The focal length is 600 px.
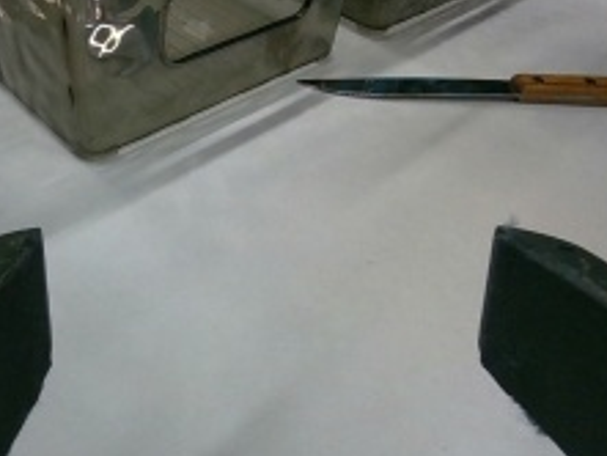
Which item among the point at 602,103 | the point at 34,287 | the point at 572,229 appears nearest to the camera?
the point at 34,287

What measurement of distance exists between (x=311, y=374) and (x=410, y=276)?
0.056 m

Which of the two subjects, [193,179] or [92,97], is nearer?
[92,97]

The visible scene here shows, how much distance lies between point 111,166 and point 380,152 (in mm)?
112

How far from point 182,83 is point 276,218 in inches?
2.60

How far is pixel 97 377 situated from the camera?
160 millimetres

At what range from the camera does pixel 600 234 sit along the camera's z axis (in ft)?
0.810

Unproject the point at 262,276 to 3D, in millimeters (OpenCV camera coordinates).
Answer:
(-14, 16, 199)

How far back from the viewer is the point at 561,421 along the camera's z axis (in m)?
0.088

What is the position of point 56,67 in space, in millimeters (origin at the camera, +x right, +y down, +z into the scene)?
(-87, -57, 199)

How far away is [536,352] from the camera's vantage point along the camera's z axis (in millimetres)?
92

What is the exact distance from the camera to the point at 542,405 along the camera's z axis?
92 mm

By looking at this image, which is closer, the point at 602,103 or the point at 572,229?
the point at 572,229

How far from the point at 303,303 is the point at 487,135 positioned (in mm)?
138

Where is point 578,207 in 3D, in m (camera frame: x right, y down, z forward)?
(0.109, -0.008, 0.257)

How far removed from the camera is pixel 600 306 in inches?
3.16

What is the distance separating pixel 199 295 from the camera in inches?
7.40

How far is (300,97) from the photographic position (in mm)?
279

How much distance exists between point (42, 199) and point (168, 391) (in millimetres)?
89

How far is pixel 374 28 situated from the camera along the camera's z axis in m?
0.332

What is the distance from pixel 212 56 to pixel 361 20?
0.126m

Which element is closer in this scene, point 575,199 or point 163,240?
point 163,240

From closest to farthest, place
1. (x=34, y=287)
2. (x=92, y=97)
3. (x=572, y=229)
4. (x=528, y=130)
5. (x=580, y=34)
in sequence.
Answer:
(x=34, y=287) → (x=92, y=97) → (x=572, y=229) → (x=528, y=130) → (x=580, y=34)
